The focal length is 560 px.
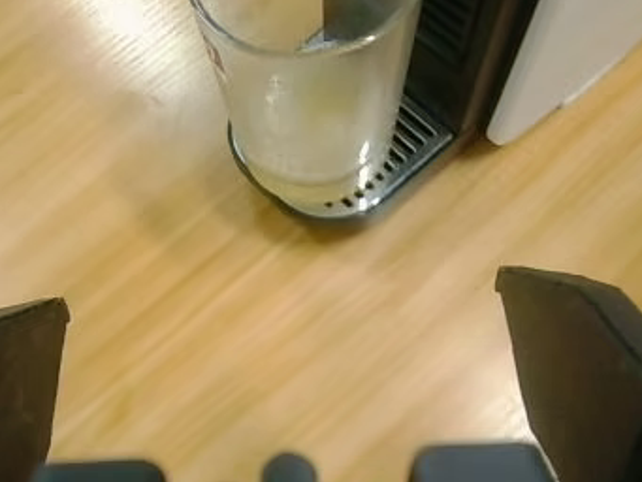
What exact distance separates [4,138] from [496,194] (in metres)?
0.246

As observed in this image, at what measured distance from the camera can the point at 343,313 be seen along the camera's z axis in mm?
245

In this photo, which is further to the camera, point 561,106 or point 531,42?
point 561,106

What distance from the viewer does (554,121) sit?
28.8 centimetres

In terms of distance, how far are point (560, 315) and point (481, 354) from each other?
143mm

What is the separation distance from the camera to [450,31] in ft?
0.724

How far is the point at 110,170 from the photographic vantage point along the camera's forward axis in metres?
0.280

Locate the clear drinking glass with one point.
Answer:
(307, 42)

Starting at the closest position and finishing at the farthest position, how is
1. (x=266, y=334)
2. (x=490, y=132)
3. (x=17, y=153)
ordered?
(x=266, y=334) → (x=490, y=132) → (x=17, y=153)

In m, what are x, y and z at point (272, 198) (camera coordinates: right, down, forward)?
(-0.021, -0.018, 0.248)

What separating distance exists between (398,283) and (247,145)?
88 mm

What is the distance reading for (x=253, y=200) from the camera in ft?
0.890

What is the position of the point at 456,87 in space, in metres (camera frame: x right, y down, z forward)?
(0.052, -0.058, 0.237)

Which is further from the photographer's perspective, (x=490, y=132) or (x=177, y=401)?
(x=490, y=132)

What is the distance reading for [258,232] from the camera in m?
0.264

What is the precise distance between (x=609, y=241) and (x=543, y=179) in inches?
1.58

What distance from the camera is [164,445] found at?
0.219 metres

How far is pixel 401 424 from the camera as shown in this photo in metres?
0.223
